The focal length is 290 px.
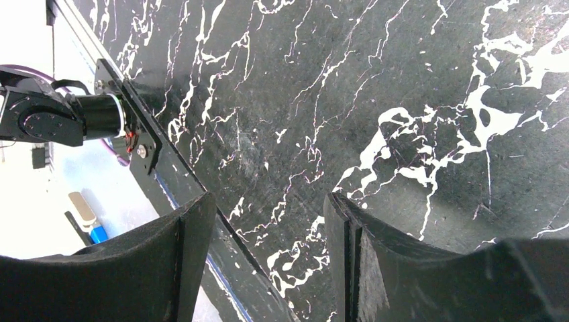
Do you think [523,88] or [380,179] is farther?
[380,179]

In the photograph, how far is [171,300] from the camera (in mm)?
93

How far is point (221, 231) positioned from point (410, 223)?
22.4 cm

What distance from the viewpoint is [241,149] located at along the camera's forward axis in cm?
28.8

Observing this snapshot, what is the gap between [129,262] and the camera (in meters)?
0.068

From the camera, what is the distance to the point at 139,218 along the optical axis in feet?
1.618

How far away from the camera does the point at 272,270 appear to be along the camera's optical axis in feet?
0.966

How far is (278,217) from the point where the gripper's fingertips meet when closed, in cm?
12.8

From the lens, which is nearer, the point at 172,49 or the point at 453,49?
the point at 453,49

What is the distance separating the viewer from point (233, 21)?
0.850 ft

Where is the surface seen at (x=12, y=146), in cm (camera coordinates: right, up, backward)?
(-97.2, 6.2, -102.7)

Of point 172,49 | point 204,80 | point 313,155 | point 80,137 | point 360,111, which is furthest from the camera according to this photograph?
point 80,137

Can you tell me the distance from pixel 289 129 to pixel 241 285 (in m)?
0.204

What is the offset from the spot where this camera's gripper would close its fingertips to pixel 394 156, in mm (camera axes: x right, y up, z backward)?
(81, 22, -43)

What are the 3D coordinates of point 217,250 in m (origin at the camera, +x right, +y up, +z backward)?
(-0.083, -0.108, -0.361)

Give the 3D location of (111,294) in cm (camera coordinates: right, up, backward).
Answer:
(-3.7, -2.7, -6.1)

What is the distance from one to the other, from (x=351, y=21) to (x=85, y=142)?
1.987ft

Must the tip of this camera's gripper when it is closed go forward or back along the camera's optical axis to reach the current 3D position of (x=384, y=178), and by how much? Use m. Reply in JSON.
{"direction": "forward", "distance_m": 0.050}

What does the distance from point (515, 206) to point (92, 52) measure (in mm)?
583

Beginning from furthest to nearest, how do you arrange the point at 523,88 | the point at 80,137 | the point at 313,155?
the point at 80,137
the point at 313,155
the point at 523,88

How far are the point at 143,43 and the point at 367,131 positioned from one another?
31.6 centimetres

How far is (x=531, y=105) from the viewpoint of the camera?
0.143m

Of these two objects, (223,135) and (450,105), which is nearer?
(450,105)

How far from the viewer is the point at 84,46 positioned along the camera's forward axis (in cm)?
49.1

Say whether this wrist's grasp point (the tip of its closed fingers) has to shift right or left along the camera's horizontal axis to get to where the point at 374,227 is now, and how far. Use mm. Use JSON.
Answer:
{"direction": "right", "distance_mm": 37}

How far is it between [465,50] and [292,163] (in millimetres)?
144

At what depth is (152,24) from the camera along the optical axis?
0.342 metres
